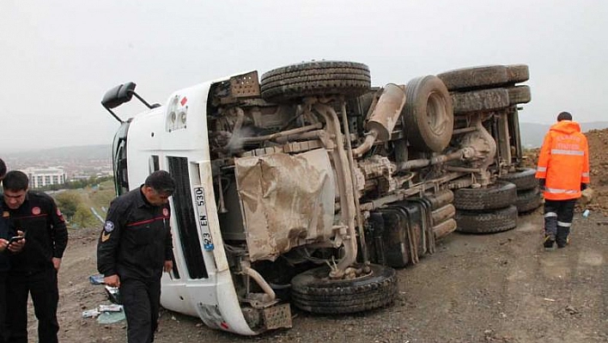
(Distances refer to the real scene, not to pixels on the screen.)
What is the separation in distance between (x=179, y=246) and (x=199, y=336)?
71 cm

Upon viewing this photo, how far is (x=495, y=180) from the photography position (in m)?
7.50

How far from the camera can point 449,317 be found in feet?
13.4

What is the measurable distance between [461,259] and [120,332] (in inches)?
131

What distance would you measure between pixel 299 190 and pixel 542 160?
317cm

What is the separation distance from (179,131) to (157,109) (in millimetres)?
804

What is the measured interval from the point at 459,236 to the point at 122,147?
405cm

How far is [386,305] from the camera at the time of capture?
4.39m

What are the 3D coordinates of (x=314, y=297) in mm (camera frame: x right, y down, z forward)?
(80, 938, 4168)

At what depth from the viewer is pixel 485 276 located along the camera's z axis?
503cm

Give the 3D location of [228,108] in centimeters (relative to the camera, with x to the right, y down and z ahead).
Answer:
(-56, -47, 414)

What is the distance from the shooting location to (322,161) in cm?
423

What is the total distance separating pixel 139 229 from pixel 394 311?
6.73ft

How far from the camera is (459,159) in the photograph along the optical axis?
7.01 metres

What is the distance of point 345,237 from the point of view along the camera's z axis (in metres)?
4.38

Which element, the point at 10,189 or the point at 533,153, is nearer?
the point at 10,189

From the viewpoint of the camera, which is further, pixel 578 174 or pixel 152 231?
pixel 578 174

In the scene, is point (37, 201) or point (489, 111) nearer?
point (37, 201)

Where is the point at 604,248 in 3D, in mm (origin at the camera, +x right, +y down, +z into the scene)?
(3008, 772, 5570)

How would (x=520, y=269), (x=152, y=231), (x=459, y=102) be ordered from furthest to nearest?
(x=459, y=102) → (x=520, y=269) → (x=152, y=231)

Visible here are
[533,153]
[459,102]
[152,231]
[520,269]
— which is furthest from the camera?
[533,153]

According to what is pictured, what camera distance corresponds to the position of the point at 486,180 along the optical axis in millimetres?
7188

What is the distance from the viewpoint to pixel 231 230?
162 inches
